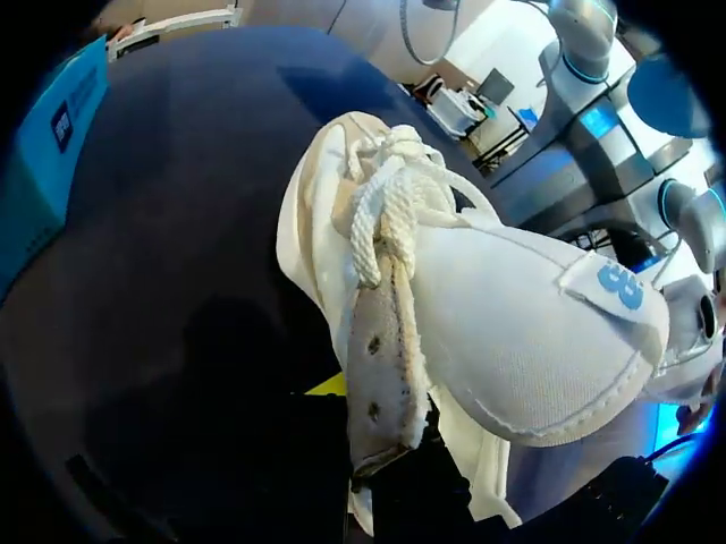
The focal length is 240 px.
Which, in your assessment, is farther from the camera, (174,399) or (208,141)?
(208,141)

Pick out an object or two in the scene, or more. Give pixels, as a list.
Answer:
- knotted laces [380, 217]
- padded tongue [533, 341]
- eyelet strip [380, 363]

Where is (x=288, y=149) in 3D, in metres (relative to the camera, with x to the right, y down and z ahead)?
(-0.080, -0.144, 0.232)

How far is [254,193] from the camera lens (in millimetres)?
198

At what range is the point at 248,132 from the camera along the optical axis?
0.715 ft

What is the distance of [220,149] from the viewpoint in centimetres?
19.6

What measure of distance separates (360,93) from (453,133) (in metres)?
1.99

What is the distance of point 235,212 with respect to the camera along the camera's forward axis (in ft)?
0.60

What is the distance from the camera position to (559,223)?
54.1 cm

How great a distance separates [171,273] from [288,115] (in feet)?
0.80

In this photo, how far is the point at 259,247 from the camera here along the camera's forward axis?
183 mm

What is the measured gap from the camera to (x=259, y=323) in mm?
164

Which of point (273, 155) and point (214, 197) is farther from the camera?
point (273, 155)

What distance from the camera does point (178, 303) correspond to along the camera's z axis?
0.14m

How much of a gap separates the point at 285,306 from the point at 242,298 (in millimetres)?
34

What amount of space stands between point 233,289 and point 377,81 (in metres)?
0.53

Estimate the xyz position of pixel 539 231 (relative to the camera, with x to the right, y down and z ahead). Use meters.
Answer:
(0.575, -0.149, 0.606)
